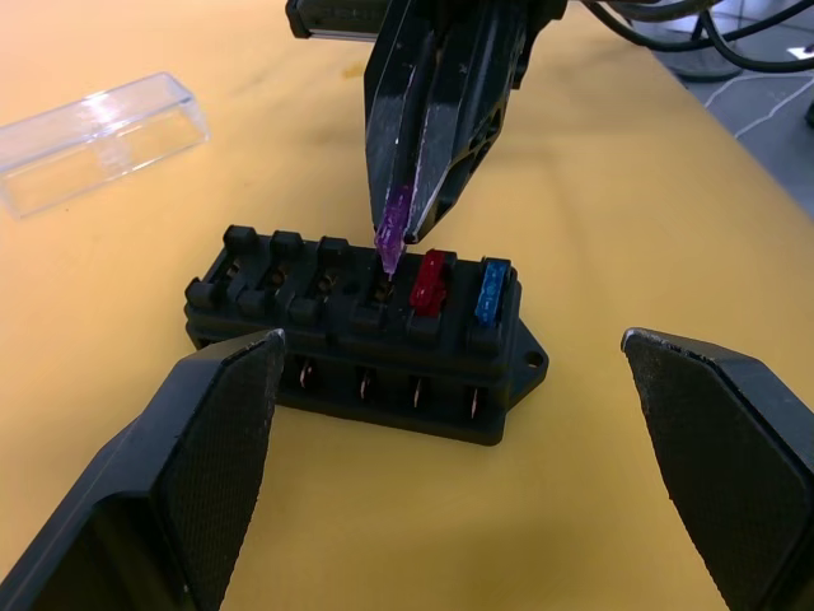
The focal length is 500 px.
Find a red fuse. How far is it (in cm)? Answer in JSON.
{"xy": [433, 280], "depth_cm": 13.1}
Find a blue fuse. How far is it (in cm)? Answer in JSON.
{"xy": [494, 290], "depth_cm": 12.6}
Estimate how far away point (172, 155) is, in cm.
23.2
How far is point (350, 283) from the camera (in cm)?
13.9
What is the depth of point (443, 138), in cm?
12.3
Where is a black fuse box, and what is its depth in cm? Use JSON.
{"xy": [368, 349], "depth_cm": 12.9}
